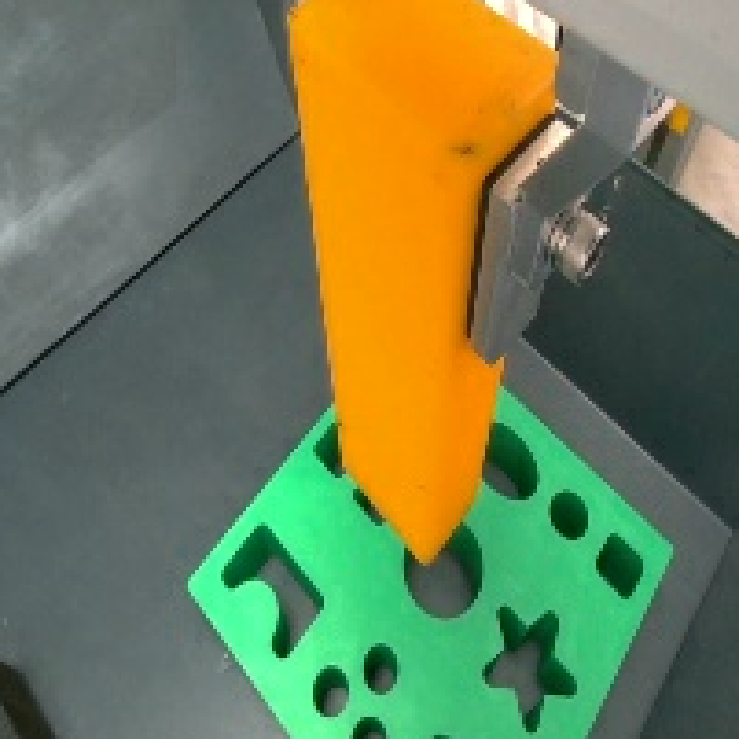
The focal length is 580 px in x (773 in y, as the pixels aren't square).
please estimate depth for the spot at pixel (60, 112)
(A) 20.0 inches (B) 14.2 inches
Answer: (A) 20.0 inches
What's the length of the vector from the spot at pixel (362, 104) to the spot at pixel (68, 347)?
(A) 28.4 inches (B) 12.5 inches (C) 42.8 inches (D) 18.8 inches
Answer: (D) 18.8 inches
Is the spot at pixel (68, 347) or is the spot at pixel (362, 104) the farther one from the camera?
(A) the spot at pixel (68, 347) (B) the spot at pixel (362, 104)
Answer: (A) the spot at pixel (68, 347)
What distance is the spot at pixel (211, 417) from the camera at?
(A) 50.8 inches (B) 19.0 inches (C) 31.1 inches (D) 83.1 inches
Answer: (B) 19.0 inches
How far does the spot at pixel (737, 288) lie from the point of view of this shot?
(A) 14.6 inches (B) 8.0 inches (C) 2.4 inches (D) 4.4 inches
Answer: (A) 14.6 inches
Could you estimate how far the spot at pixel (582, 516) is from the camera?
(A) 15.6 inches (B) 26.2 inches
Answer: (A) 15.6 inches
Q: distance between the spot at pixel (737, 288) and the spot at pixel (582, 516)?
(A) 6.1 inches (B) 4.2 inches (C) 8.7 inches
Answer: (A) 6.1 inches
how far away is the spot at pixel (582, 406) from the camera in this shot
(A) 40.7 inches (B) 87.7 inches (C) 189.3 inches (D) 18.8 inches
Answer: (D) 18.8 inches
